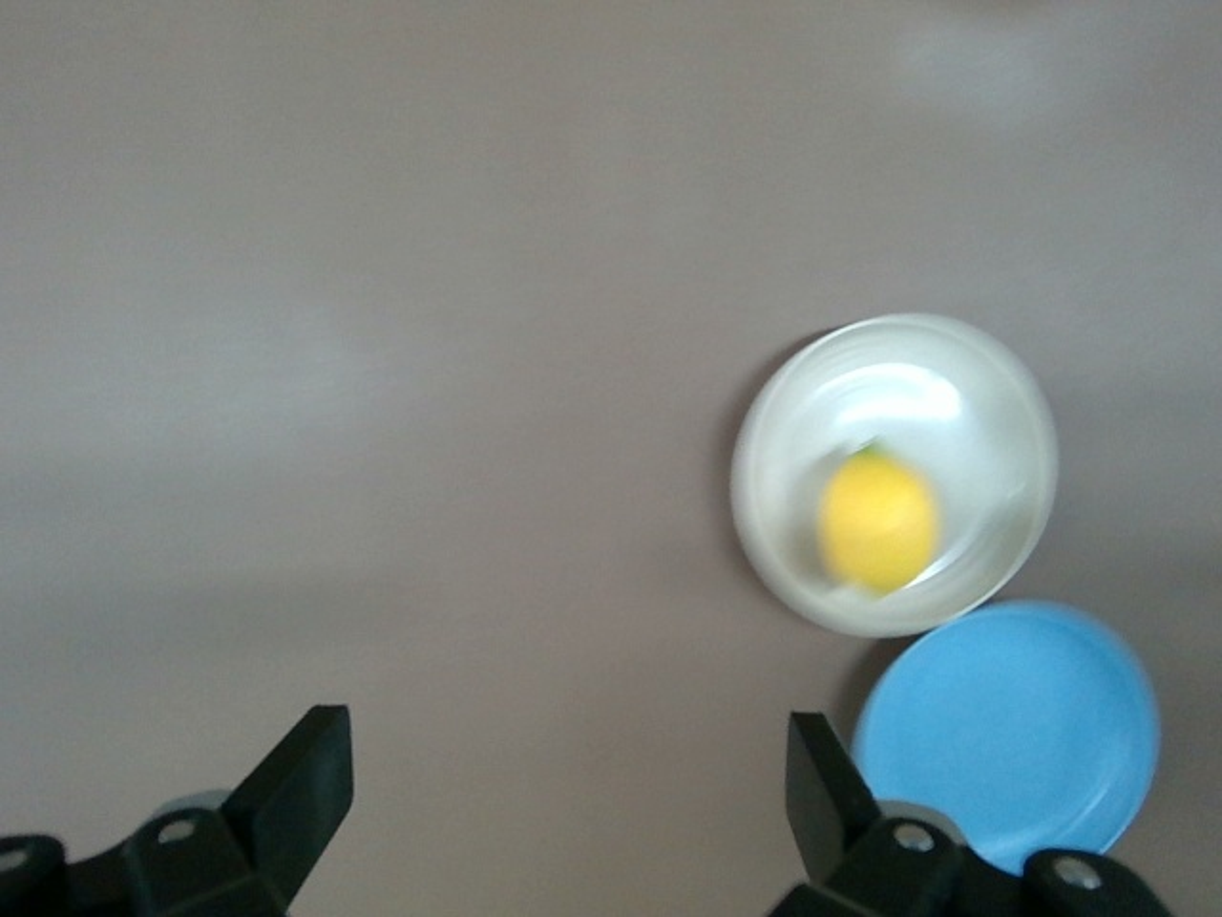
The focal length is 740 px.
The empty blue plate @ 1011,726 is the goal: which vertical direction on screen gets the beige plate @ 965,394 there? down
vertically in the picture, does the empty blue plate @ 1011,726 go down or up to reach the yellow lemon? up
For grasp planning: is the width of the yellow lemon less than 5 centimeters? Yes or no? No
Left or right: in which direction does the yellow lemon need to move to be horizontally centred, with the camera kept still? left
